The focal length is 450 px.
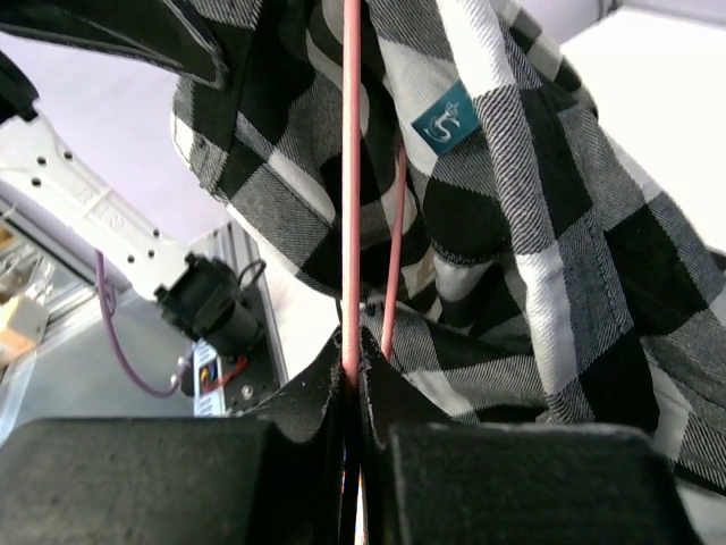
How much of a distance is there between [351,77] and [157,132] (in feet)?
2.237

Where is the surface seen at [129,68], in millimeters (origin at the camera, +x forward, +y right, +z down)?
(621, -329, -293)

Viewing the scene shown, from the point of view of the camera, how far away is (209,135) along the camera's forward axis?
13.6 cm

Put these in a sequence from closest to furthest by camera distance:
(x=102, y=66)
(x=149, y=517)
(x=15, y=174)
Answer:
(x=149, y=517) → (x=15, y=174) → (x=102, y=66)

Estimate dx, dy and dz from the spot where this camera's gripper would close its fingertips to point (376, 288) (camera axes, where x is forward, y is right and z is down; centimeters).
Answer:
(2.3, 0.9, -1.5)

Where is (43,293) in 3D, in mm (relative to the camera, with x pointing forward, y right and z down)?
(949, -689, 37)

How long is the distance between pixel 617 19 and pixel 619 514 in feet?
2.865

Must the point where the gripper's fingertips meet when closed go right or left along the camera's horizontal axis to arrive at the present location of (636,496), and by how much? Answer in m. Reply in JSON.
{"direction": "right", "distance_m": 0.023}

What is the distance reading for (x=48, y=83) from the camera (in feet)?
1.958

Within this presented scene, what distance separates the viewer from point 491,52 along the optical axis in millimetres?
112

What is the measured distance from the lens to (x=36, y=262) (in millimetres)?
1069

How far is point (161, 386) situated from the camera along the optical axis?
1.972 ft

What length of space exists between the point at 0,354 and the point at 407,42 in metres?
0.987

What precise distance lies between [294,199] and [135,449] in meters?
0.116

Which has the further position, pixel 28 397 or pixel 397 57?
pixel 28 397

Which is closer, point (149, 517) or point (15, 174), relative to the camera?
point (149, 517)

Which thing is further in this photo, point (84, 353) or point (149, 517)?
point (84, 353)

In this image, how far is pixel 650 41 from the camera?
623mm

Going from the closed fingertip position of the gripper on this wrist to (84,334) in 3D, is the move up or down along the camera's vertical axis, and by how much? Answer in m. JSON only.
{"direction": "down", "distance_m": 0.083}

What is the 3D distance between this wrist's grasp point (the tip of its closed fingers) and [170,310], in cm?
36.8

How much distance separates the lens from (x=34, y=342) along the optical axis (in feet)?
2.686

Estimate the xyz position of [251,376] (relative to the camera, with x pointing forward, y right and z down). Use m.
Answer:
(0.533, -0.134, 0.120)

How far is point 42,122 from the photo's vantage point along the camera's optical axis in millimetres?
387

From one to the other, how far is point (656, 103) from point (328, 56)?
56.8 centimetres

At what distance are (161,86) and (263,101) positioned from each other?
625 mm

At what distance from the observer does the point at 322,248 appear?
0.148 meters

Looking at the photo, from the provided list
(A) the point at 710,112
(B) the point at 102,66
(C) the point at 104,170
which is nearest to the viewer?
(A) the point at 710,112
